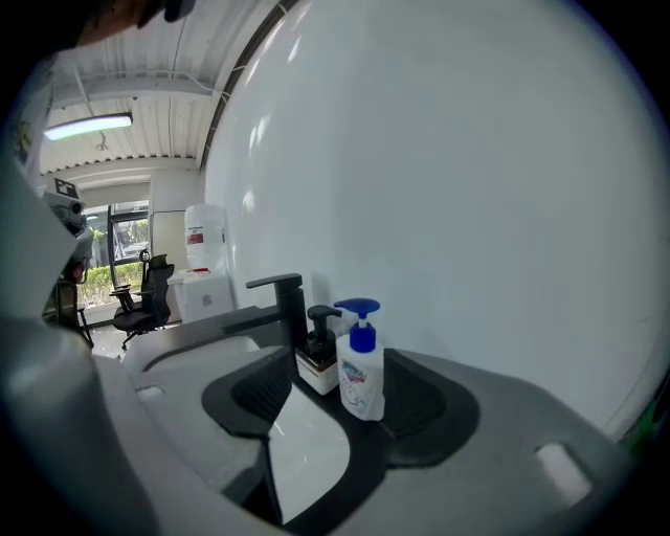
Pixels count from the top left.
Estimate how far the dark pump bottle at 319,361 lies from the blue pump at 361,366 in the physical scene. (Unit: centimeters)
8.1
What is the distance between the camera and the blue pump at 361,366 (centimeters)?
15.2
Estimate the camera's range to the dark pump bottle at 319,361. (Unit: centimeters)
20.9
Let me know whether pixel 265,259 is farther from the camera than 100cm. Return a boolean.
false
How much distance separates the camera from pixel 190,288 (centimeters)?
72.5
